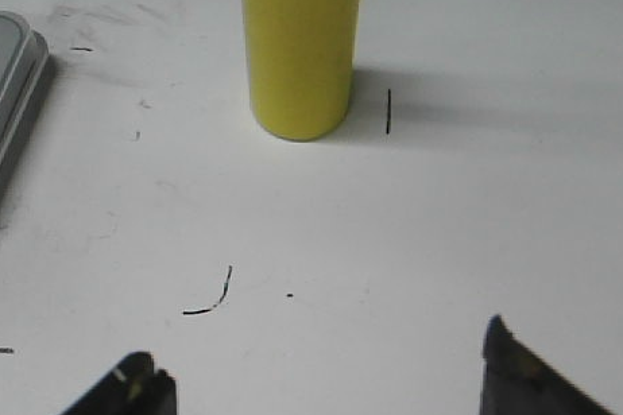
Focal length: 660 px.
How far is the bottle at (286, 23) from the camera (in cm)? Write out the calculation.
Physical size ≈ 5.9 cm
Edges: (244, 23), (358, 23)
Size in the image = 358 - 244 = 114 px
Distance = focal length · physical size / size in the image = 660 · 5.9 / 114 = 34.2 cm
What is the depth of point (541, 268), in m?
0.369
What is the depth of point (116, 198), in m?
0.385
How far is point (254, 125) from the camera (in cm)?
41.7
